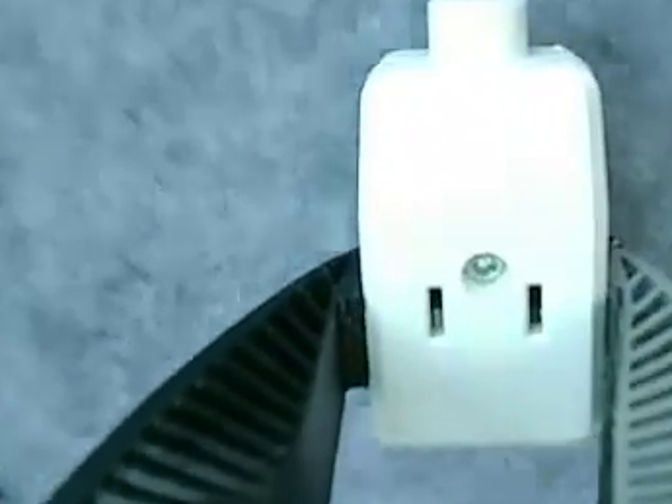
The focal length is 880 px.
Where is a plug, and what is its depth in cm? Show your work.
Pixel: (484, 148)
Edges: (359, 219), (606, 219)
Apparent size = 606 - 359 = 247 px
True size ≈ 3.1 cm
Distance from the camera = focal length * true size / apparent size = 880 * 3.1 / 247 = 11.0 cm
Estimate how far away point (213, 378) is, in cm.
9.9
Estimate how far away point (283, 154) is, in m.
0.130
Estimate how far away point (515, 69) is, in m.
0.105
